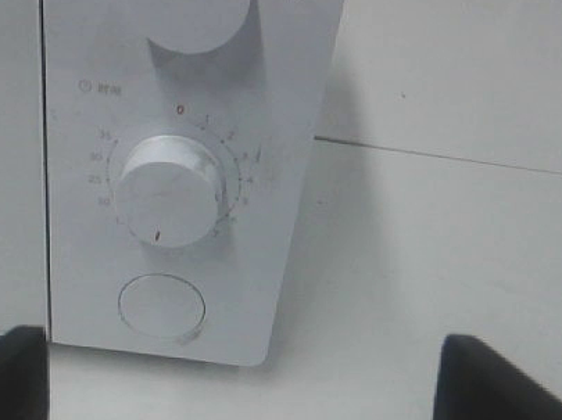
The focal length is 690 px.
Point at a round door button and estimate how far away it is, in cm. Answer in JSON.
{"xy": [163, 305], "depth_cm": 28.0}
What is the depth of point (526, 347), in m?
0.355
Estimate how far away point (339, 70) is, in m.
0.619
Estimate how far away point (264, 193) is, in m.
0.250
